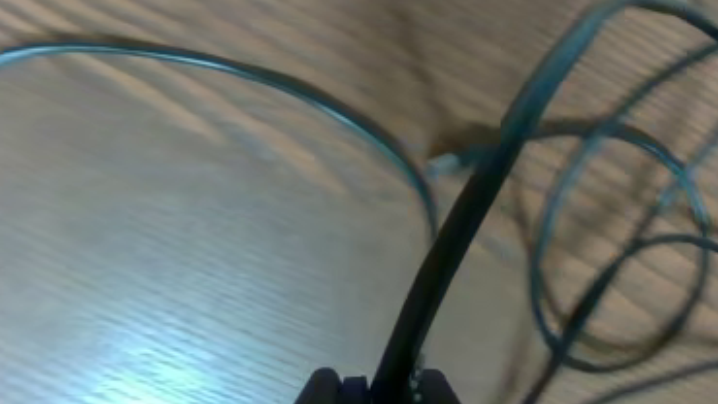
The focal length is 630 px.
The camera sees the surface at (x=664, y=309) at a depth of 30 cm.
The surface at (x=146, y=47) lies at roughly 28 cm from the camera.
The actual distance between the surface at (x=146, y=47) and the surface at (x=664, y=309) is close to 27 cm.
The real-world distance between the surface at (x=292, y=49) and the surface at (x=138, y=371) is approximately 16 cm.
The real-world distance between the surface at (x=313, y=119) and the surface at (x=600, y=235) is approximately 15 cm.
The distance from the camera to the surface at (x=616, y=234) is 30 cm.
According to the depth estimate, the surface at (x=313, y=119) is 29 cm from the camera.
